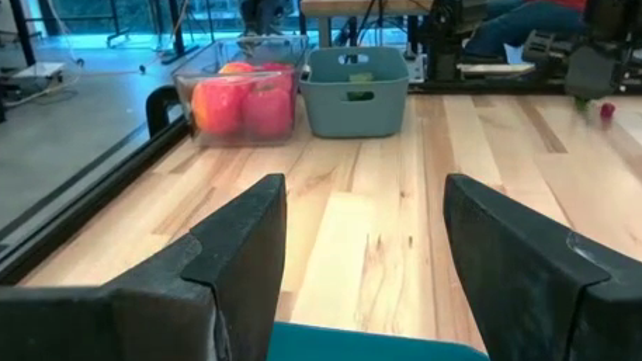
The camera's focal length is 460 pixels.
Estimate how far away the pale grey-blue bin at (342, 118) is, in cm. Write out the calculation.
Real size ≈ 13.1 cm
Opposite edges: (302, 92), (406, 92)
Apparent size = 406 − 302 = 104 px
Distance = focal length × real size / apparent size = 460 × 13.1 / 104 = 57.9 cm
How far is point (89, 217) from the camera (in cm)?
44.3
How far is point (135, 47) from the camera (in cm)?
500.8
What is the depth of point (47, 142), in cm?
286.2
